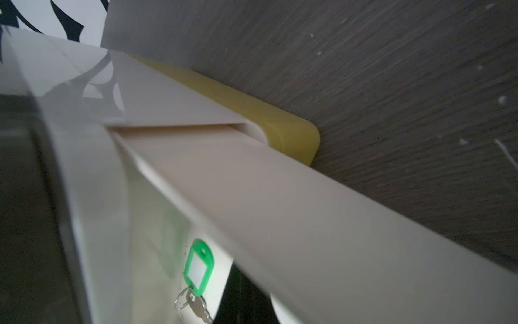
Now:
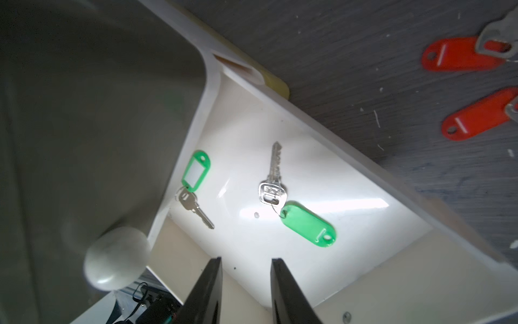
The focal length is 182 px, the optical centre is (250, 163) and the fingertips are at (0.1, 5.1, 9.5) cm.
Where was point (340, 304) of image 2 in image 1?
out of view
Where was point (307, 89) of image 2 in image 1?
[348, 124]
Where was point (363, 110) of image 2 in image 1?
[467, 142]
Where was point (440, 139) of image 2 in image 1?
out of view
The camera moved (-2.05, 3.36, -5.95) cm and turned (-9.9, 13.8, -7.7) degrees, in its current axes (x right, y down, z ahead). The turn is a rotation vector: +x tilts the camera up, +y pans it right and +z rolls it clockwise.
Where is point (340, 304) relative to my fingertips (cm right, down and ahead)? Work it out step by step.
Match in image 1: out of view, so can't triangulate
Depth by eye ≈ 15.5 cm
Right of the camera ≈ 7.7 cm
Down from the camera ≈ 11.3 cm
Offset = (right, down, depth) - fingertips = (7.7, 11.3, 15.5) - (0.1, 5.1, 9.5) = (7.6, 6.2, 6.0) cm
Between the fingers? no
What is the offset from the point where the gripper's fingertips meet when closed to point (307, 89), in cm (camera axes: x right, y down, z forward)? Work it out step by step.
Match in image 1: (348, 124)
Lens distortion: small, but non-square pixels can throw off triangulation
Depth by eye ≈ 19.9 cm
Right of the camera ≈ 6.2 cm
Down from the camera ≈ -7.5 cm
Offset = (right, down, depth) - fingertips = (6.2, -7.5, 19.9) - (0.1, 5.1, 9.5) = (6.1, -12.6, 10.4) cm
Between the fingers? no
